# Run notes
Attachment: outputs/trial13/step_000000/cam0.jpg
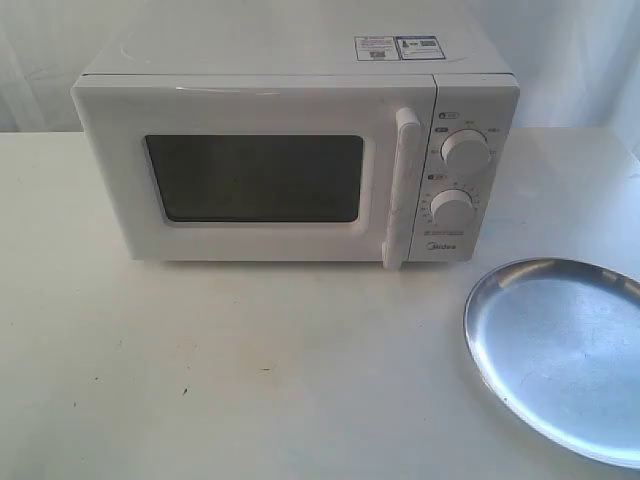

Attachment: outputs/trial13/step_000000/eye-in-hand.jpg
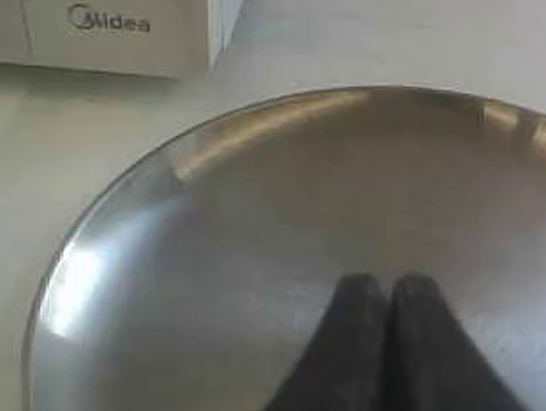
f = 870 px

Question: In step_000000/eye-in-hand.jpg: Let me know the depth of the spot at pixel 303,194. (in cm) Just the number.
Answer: 36.3

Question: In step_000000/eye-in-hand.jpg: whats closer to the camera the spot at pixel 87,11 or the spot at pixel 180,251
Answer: spot at pixel 180,251

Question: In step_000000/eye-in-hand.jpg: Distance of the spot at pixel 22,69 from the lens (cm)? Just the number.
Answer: 44.4

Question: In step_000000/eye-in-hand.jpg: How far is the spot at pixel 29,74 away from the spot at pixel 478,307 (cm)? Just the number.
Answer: 25.0

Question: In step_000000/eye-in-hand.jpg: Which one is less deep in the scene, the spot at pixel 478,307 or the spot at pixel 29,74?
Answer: spot at pixel 478,307

